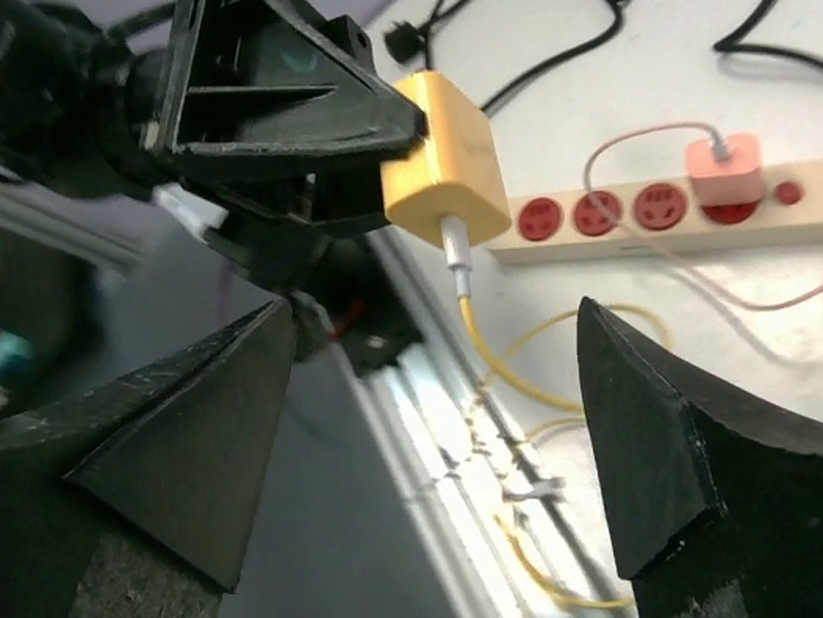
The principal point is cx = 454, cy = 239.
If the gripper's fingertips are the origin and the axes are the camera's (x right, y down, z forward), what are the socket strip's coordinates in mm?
(225, -39, 233)
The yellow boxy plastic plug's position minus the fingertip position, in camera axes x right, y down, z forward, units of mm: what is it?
(4, -36, 25)
